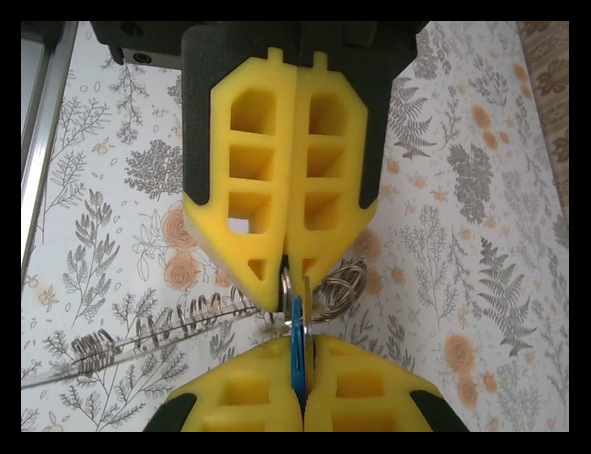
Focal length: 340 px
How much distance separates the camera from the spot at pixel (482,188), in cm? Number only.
48.5
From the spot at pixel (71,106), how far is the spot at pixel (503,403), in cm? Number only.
56.4
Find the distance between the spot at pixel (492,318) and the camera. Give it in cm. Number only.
42.7
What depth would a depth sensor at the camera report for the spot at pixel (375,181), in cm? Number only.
9.0
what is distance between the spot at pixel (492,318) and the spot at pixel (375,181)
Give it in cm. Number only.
42.8
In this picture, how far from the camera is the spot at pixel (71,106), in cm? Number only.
29.6
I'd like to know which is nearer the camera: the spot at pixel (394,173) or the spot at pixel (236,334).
spot at pixel (236,334)
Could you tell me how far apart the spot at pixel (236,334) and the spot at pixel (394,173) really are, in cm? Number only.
27.4
